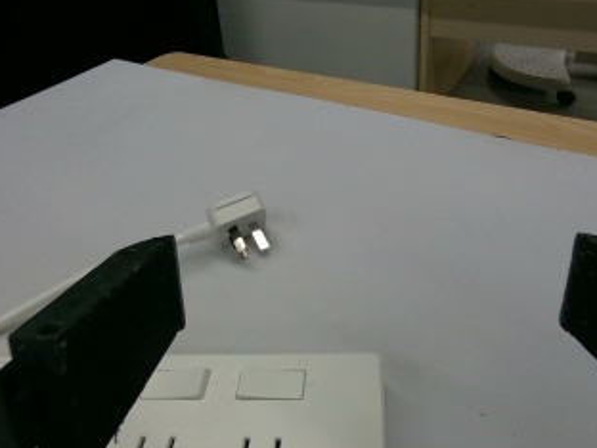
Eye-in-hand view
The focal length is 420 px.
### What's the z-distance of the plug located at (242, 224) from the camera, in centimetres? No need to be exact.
27 centimetres

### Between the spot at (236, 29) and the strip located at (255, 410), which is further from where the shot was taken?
The spot at (236, 29)

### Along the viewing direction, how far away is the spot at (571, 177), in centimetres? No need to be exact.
29 centimetres

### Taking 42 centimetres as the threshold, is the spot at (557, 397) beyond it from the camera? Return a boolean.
False

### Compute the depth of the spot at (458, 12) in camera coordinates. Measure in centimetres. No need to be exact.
123 centimetres

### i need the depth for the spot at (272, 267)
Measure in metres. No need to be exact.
0.27 metres

